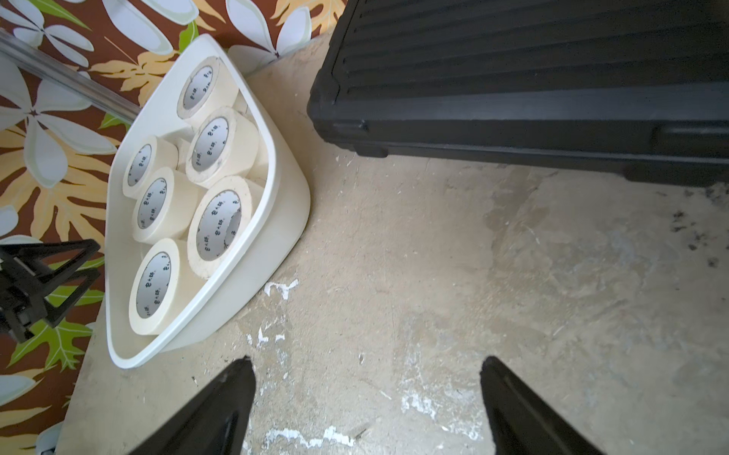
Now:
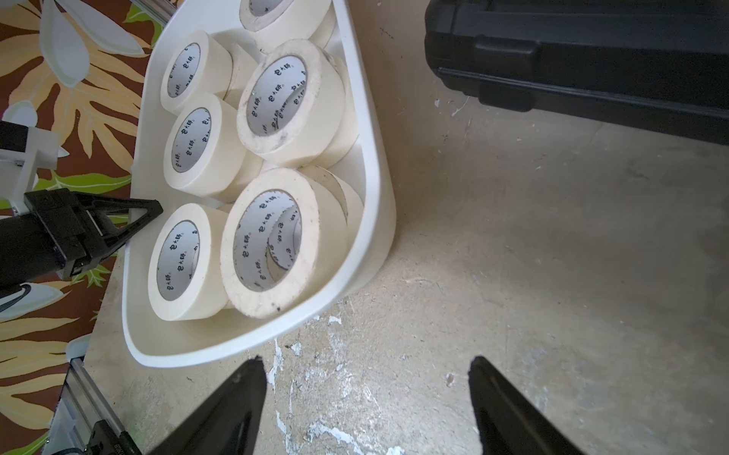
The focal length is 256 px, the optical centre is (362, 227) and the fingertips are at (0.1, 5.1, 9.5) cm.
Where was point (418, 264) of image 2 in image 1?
[334, 277]
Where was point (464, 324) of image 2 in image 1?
[366, 313]
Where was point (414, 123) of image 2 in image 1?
[323, 175]
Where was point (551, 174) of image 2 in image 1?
[407, 195]
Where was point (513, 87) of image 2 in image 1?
[368, 145]
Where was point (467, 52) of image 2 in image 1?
[332, 128]
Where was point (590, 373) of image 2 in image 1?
[442, 325]
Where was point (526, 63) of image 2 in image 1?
[363, 132]
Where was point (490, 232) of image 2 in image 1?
[376, 242]
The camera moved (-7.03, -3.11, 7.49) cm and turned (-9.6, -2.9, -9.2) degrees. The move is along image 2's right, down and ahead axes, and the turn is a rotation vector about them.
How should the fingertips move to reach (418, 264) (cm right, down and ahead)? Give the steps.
Match in image 1: (334, 277)
Lens distortion: small
Corrected for the turn = (334, 277) rotated by (9.6, 2.9, 9.2) degrees = (343, 230)
Disparity in x = 343 − 418 = -75 px
Pixels from centre = 343 − 362 = -19 px
Depth = (focal length × move right − pixels from centre × move ahead) / disparity = (256 × (-7.03) − (-19) × 7.49) / (-75) = (-1799.68 − (-142.31)) / (-75) = -1657.37 / (-75) = 22.1 cm
Right of the camera ≈ 4.8 cm
Down from the camera ≈ 3.0 cm
From the fingertips = (right, down, depth) − fingertips = (4.8, 3.0, 22.1) − (0.1, 5.1, 9.5) = (4.7, -2.1, 12.6) cm
Would closing now pinch that exact spot? no
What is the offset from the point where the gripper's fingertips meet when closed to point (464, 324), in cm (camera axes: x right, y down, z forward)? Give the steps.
Match in image 1: (366, 313)
Lens distortion: small
Corrected for the turn = (366, 313) rotated by (9.6, 2.9, 9.2) degrees = (369, 268)
Disparity in x = 369 − 464 = -95 px
Pixels from centre = 369 − 362 = 7 px
Depth = (focal length × move right − pixels from centre × move ahead) / disparity = (256 × (-7.03) − 7 × 7.49) / (-95) = (-1799.68 − 52.43) / (-95) = -1852.11 / (-95) = 19.5 cm
Right of the camera ≈ 7.8 cm
Down from the camera ≈ 6.9 cm
From the fingertips = (right, down, depth) − fingertips = (7.8, 6.9, 19.5) − (0.1, 5.1, 9.5) = (7.7, 1.8, 10.0) cm
Would closing now pinch that exact spot? no
